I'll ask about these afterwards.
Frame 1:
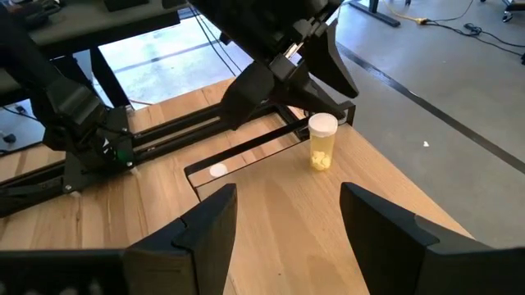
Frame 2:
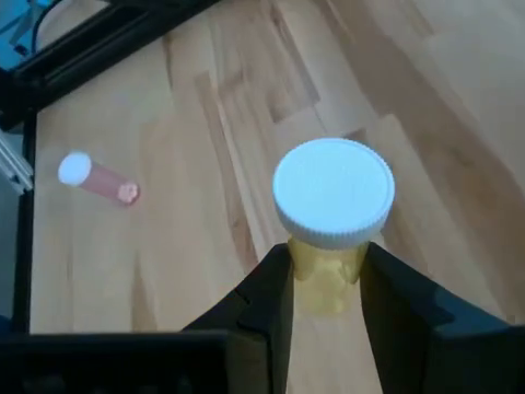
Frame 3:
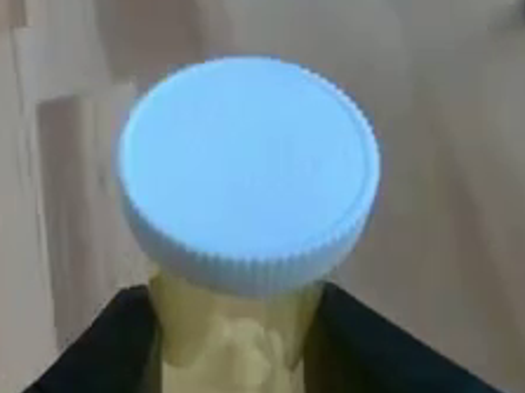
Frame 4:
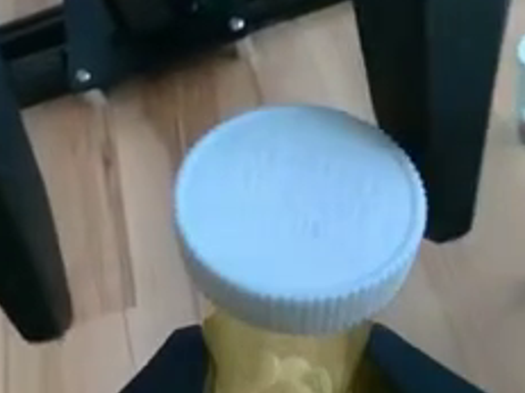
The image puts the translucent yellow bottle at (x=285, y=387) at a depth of 9.4 centimeters.
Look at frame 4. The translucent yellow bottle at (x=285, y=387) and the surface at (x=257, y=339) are 1.3 centimeters apart.
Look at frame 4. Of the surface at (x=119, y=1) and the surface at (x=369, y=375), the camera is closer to the surface at (x=369, y=375).
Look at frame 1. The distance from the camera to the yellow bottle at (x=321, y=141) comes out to 24.5 centimeters.
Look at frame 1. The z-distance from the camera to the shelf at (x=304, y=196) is 26.4 centimeters.
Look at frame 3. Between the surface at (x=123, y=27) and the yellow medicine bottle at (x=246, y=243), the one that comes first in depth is the yellow medicine bottle at (x=246, y=243).
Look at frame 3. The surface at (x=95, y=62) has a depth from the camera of 31.8 centimeters.
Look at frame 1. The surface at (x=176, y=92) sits 214.8 centimeters from the camera.
